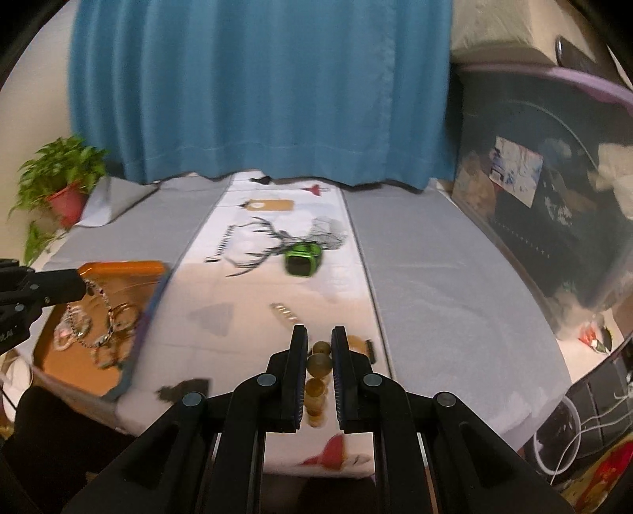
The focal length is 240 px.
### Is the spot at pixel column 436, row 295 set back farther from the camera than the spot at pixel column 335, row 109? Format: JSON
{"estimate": false}

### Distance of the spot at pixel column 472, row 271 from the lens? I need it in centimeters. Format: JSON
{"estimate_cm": 38.8}

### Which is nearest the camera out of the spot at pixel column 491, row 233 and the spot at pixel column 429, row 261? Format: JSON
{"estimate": "spot at pixel column 429, row 261"}

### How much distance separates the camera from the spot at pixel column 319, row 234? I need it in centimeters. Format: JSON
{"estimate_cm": 46.3}

